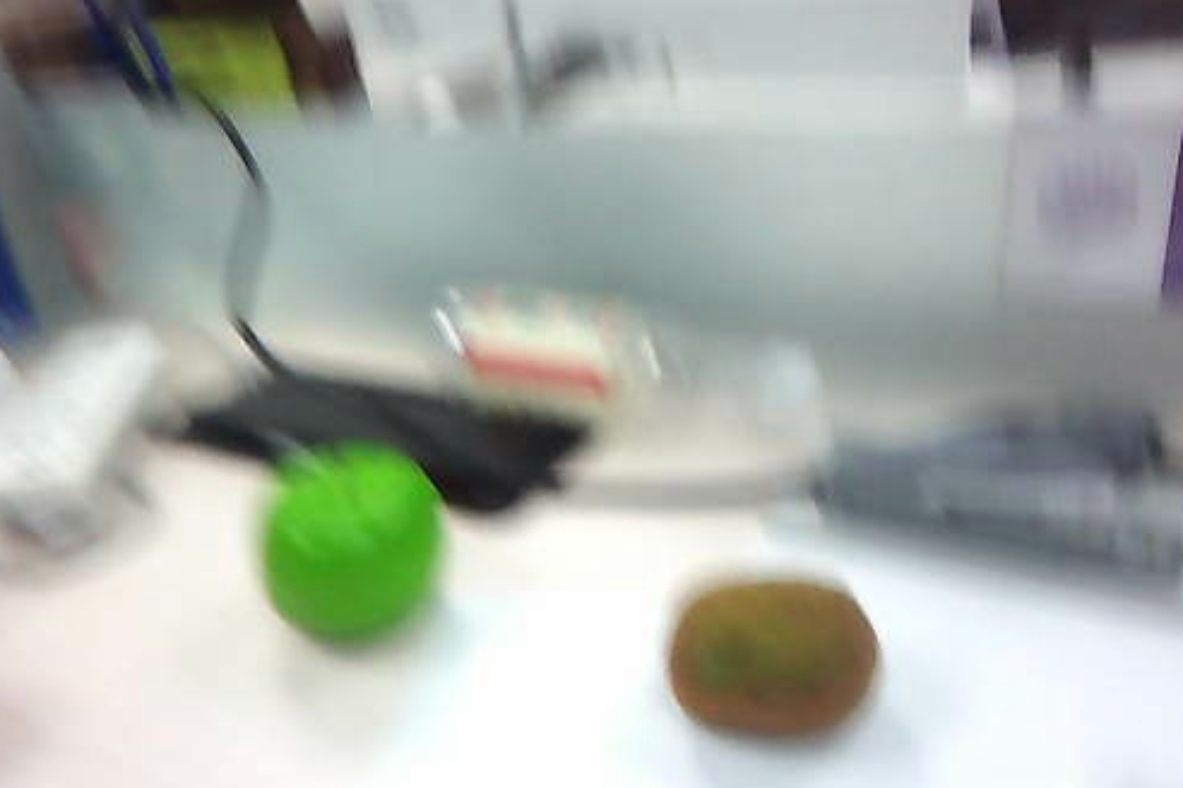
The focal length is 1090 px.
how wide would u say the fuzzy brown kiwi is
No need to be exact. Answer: 7 centimetres
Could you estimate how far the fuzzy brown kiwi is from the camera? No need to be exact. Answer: 35 centimetres
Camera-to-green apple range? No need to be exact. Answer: 42 centimetres
